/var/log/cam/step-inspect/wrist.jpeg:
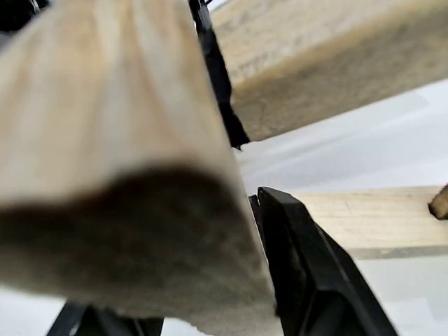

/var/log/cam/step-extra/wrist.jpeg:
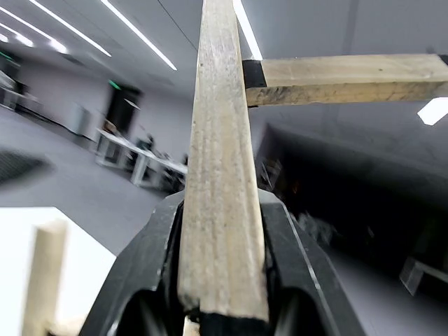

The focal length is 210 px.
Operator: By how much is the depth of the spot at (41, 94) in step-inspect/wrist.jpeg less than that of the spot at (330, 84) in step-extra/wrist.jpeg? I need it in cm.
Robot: 9.4 cm
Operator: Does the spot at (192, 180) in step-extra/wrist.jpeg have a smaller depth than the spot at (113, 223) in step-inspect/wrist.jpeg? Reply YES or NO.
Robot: NO
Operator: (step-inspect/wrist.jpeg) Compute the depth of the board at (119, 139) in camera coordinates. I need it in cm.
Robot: 3.7 cm
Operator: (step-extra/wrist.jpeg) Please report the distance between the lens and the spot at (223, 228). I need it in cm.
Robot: 6.3 cm
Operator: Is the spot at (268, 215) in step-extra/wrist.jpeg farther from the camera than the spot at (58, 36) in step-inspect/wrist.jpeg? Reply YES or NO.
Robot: YES
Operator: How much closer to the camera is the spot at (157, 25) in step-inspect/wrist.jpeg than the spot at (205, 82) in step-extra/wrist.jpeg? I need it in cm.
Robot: 5.5 cm
